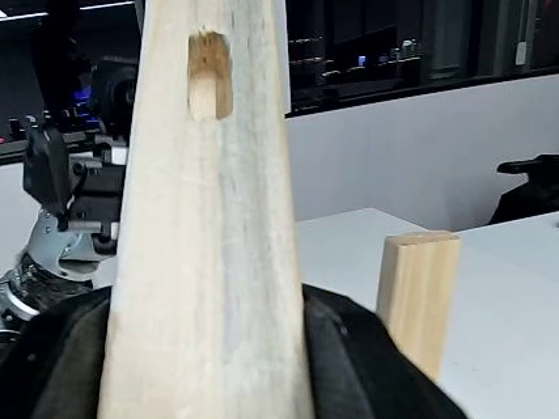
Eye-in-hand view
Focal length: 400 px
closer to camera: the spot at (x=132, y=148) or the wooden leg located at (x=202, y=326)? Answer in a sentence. Depth-wise, of the spot at (x=132, y=148) and the wooden leg located at (x=202, y=326), the nearer is the wooden leg located at (x=202, y=326).
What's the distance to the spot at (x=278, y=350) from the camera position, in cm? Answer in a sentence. Relative to the camera, the spot at (x=278, y=350) sits at a depth of 7.3 centimeters.
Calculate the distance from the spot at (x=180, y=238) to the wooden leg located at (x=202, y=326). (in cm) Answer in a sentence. The distance separating the spot at (x=180, y=238) and the wooden leg located at (x=202, y=326) is roughly 2.0 centimeters.
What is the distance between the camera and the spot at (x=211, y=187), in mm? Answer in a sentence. Measured from the camera, the spot at (x=211, y=187) is 91 millimeters away.
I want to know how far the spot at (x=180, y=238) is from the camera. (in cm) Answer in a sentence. Along the camera's viewing axis, the spot at (x=180, y=238) is 8.3 centimeters out.
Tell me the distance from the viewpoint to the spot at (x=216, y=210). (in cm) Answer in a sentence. The range from the camera to the spot at (x=216, y=210) is 8.8 centimeters.
